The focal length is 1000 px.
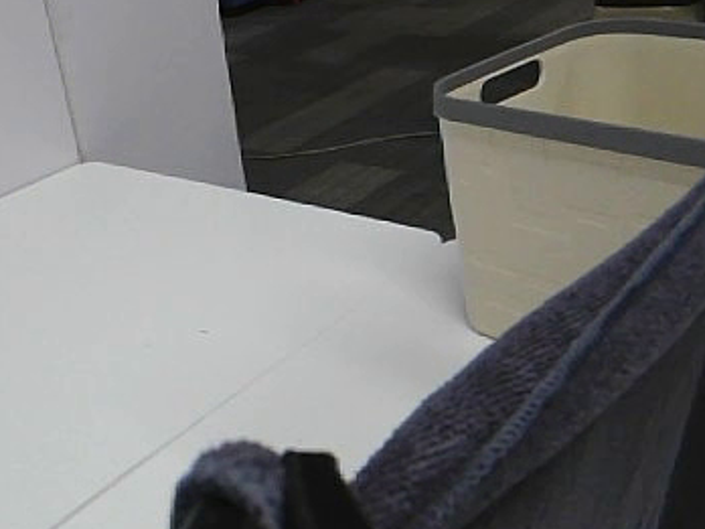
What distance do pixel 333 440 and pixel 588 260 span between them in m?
0.23

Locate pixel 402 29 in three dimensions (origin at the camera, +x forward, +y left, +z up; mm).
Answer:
(4997, -243, 1167)

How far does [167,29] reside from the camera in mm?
1552

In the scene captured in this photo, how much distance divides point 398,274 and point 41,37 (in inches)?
25.97

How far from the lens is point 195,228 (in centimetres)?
114.9

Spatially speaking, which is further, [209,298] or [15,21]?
[15,21]

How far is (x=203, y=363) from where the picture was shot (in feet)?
2.84

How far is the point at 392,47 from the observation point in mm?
4698

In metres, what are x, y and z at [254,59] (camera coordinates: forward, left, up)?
(4.806, 0.476, 0.991)

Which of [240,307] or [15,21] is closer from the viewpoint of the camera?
[240,307]

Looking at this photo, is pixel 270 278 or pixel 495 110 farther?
pixel 270 278

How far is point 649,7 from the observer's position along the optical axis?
306.8cm

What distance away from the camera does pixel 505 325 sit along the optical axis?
0.85 metres

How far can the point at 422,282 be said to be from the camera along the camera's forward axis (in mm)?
970

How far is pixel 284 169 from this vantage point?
136.14 inches

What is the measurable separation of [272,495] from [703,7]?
10.303ft

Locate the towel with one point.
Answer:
[594,353]

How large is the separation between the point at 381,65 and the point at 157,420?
3.80 metres
